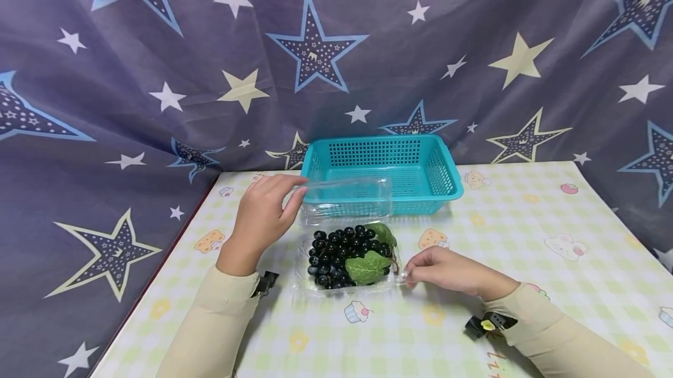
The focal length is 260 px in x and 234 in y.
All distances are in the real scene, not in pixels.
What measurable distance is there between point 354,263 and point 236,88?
1.556 feet

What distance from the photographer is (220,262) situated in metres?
0.37

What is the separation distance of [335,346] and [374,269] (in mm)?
152

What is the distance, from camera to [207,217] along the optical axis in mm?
687

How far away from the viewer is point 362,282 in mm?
466

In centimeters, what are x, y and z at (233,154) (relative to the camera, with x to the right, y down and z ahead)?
(-31.6, -11.0, 72.9)

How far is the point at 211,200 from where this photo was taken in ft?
2.38

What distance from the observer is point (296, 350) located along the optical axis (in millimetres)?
426

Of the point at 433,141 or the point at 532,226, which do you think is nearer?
the point at 532,226

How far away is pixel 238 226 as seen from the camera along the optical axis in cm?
38.3

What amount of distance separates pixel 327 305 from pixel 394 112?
504 mm

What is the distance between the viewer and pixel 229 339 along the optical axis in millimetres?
362

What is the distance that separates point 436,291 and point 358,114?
1.529 ft

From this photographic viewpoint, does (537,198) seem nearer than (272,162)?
Yes

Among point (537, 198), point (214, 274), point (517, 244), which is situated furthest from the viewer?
point (537, 198)

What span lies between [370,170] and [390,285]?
0.38 m

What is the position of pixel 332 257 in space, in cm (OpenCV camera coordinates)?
(-2.5, 14.9, 49.9)

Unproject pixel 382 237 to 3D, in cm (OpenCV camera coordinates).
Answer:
(8.0, 11.5, 54.1)

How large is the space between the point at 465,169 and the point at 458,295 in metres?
0.41

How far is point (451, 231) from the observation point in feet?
1.90

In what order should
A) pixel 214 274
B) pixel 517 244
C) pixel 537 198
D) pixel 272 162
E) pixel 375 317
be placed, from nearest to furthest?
pixel 214 274
pixel 375 317
pixel 517 244
pixel 537 198
pixel 272 162

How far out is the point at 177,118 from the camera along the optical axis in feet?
1.83
